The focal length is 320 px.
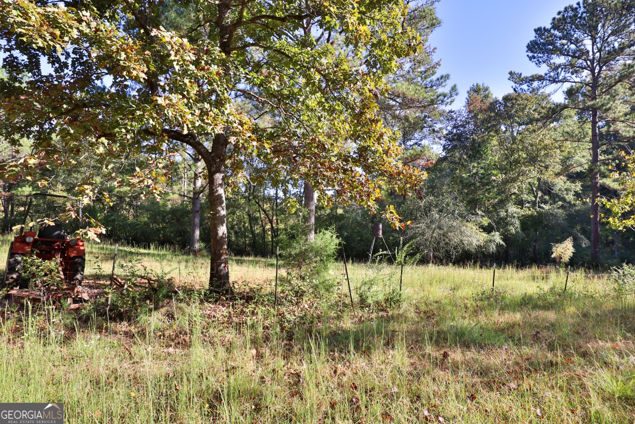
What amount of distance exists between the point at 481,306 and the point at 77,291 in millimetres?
7917

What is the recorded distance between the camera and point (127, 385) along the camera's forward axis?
322 centimetres

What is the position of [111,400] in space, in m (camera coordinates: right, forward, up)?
(-1.91, 2.97, -1.75)

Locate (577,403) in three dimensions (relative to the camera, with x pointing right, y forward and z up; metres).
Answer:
(2.54, 3.14, -1.87)

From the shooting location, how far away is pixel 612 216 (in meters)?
12.1

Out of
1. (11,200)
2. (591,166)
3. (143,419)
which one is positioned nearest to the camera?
(143,419)

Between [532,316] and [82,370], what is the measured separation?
730 centimetres

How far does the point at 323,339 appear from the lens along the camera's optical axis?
465cm

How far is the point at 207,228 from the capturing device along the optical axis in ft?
72.4

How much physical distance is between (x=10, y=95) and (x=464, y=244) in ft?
56.2

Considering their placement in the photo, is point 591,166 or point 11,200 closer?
point 591,166

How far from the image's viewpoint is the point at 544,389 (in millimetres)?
3340

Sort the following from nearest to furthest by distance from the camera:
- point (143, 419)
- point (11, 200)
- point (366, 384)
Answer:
point (143, 419) → point (366, 384) → point (11, 200)

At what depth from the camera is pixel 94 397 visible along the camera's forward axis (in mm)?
2916

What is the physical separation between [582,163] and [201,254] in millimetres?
23570

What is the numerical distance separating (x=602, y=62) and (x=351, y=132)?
737 inches

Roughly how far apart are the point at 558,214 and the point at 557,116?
632 centimetres

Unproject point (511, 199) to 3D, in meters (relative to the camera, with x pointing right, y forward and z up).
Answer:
(12.65, 20.89, 0.83)

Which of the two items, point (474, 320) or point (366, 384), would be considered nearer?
point (366, 384)

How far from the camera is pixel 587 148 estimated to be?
21.6m

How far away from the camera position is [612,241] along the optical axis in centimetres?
2655

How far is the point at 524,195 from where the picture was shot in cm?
2211
